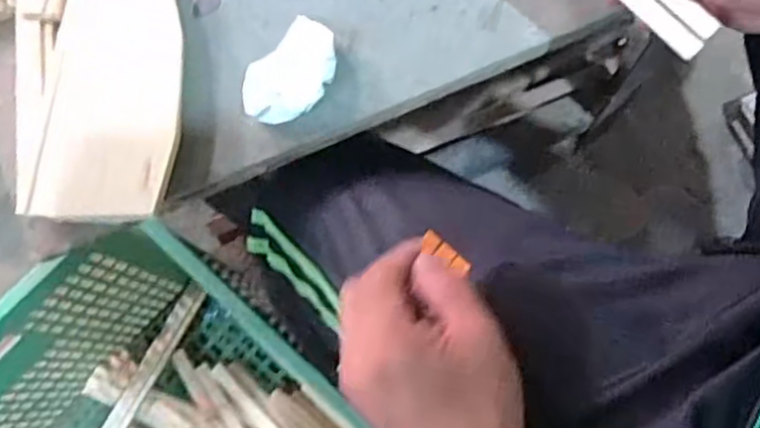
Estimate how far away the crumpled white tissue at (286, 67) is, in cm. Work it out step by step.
Endpoints: (332, 32), (248, 116)
Actual size ≈ 8.3 cm
Size in the image = √((332 - 248)² + (116 - 32)²) = 119 px
Focal length ≈ 680 px
Distance = focal length × actual size / size in the image = 680 × 8.3 / 119 = 47.4 cm
